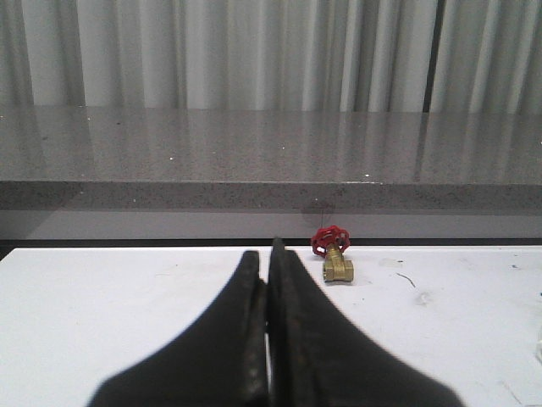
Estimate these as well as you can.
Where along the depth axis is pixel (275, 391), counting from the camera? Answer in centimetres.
8.6 cm

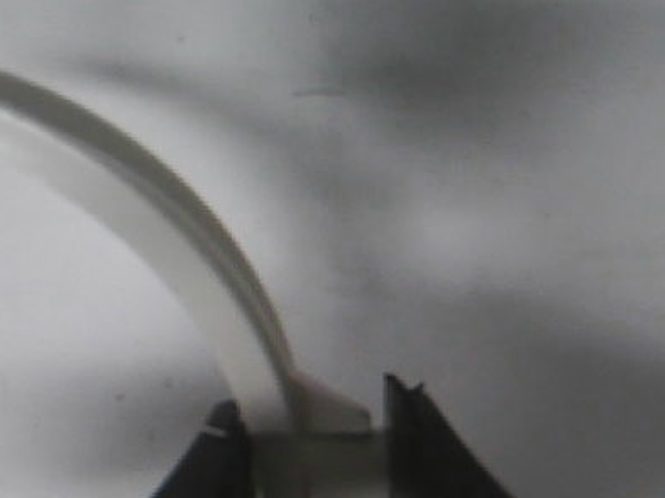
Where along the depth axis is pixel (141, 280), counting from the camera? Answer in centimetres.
16.5 cm

